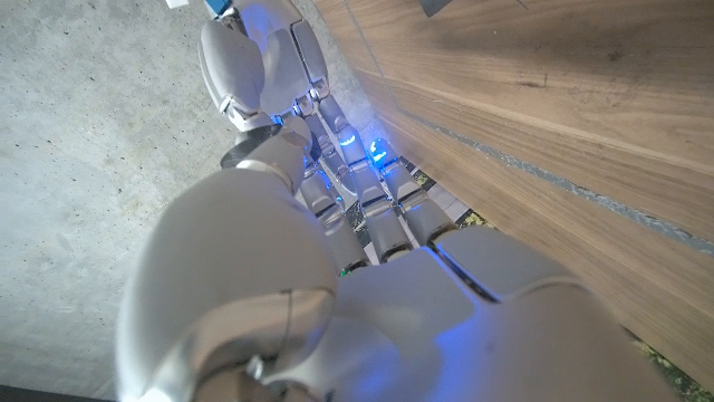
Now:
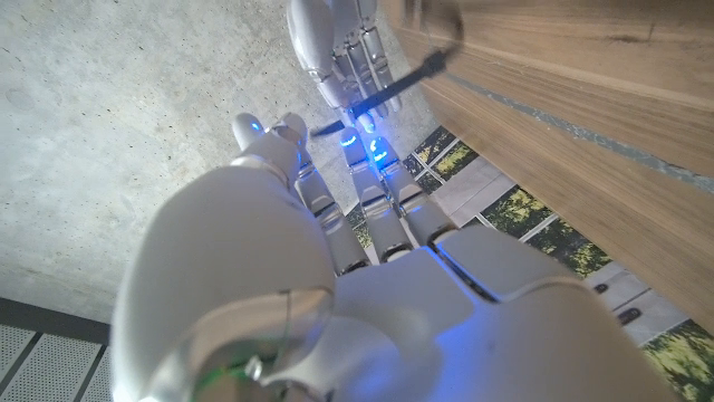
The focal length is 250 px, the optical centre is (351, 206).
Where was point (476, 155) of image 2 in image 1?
[434, 183]
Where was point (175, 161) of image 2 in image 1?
[127, 194]
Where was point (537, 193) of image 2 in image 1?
[487, 216]
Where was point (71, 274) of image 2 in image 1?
out of view
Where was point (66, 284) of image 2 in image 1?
out of view
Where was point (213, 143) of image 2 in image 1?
[171, 175]
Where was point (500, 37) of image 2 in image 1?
[439, 79]
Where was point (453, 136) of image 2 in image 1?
[413, 166]
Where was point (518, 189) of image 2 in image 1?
[471, 212]
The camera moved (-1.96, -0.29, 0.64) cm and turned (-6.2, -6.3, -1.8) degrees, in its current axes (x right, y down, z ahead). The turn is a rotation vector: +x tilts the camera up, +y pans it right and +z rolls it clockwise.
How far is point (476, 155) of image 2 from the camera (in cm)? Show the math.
Match in image 1: (434, 183)
Lens distortion: small
Without the rotation = (434, 183) rotated by (6.2, 6.3, 1.8) degrees = (469, 157)
Parallax in x = 469 - 476 = -7 px, too small to triangulate
Depth: about 73.3 cm
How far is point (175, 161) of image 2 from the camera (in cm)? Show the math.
Match in image 1: (127, 194)
Lens distortion: small
Without the rotation = (127, 194) rotated by (6.2, 6.3, 1.8) degrees = (171, 163)
Parallax in x = 171 - 175 = -4 px, too small to triangulate
Depth: about 78.9 cm
